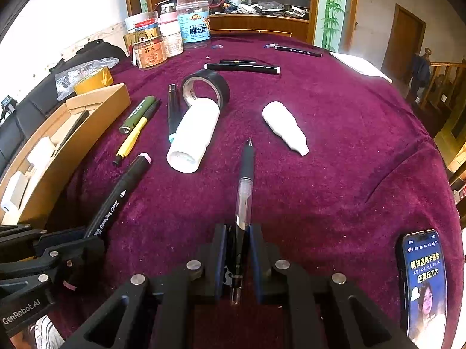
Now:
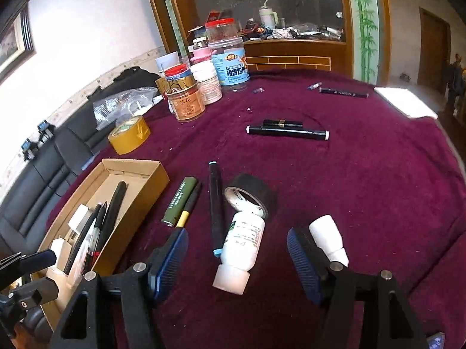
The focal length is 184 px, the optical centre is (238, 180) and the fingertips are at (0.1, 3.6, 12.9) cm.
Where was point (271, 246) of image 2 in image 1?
[226, 134]
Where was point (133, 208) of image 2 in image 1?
[94, 116]
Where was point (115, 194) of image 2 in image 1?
[77, 119]
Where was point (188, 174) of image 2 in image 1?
[148, 98]
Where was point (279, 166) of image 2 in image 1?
[234, 86]
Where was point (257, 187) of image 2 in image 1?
[213, 75]
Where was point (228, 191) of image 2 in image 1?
[185, 87]
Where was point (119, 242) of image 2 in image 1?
[78, 146]
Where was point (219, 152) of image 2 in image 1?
[178, 81]
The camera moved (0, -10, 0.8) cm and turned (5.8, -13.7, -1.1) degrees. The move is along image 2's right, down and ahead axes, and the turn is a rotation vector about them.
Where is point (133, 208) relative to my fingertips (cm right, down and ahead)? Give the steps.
Match in image 1: (94, 116)
Lens distortion: too large to triangulate
Depth: about 20.4 cm
Right of the camera: about -13.3 cm
Down from the camera: about 3.6 cm
From the fingertips = (right, down, depth) - fingertips = (-13.3, 3.6, 20.4) - (0.1, 3.6, 12.9) = (-13.4, 0.0, 7.5) cm
Is that point where the fingertips would close? no
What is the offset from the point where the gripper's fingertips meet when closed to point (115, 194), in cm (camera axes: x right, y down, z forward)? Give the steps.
Match in image 1: (77, 119)
Lens distortion: too large to triangulate
Depth: about 25.4 cm
Right of the camera: about -20.3 cm
Down from the camera: about 2.3 cm
From the fingertips = (right, down, depth) - fingertips = (-20.3, 2.3, 25.4) - (0.1, 3.6, 12.9) = (-20.4, -1.3, 12.5) cm
Is that point where the fingertips would close? no
